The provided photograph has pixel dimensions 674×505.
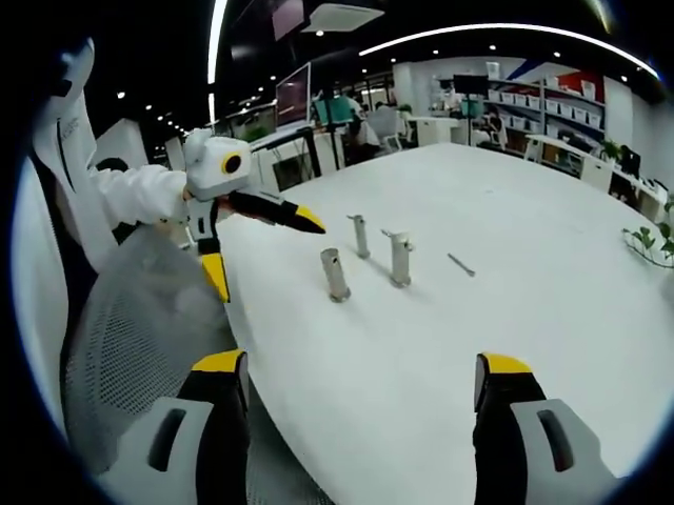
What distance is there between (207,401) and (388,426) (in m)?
0.14

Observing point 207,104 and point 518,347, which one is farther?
point 207,104

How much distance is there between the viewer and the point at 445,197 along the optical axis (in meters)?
0.45

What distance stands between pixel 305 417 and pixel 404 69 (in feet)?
20.99

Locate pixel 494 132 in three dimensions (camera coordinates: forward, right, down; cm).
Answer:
(324.3, 286.7, -250.6)

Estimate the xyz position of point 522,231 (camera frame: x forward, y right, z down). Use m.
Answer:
(0.309, 0.307, -0.045)

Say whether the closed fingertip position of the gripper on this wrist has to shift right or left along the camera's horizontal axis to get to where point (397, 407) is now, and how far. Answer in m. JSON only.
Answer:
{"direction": "right", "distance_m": 0.035}

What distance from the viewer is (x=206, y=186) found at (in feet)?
0.64

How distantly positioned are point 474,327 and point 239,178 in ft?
1.02

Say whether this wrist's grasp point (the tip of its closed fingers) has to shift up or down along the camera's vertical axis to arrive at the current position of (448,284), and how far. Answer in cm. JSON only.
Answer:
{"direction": "up", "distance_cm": 2.8}

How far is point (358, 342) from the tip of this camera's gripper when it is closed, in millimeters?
89

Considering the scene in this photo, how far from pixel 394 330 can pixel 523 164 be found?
0.92m

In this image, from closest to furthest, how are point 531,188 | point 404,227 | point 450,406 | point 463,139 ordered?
point 450,406 < point 404,227 < point 531,188 < point 463,139

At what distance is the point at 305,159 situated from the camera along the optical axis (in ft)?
6.71

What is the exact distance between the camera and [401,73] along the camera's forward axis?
4.11m

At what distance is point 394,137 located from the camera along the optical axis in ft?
7.77

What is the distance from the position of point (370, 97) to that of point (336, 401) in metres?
6.05

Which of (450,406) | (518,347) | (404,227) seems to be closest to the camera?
(450,406)

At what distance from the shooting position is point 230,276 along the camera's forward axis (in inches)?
13.15

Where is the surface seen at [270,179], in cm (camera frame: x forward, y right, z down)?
(189.8, -75.3, -72.9)

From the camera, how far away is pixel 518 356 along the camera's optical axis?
0.16m

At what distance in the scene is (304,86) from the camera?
1.966ft

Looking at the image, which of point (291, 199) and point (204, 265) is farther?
point (291, 199)

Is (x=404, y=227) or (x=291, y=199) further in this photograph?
(x=291, y=199)

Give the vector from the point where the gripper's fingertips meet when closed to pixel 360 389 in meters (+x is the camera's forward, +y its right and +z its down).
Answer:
(0.045, 0.005, 0.054)

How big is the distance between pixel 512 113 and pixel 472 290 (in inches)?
224.03

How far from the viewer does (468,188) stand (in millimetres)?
478
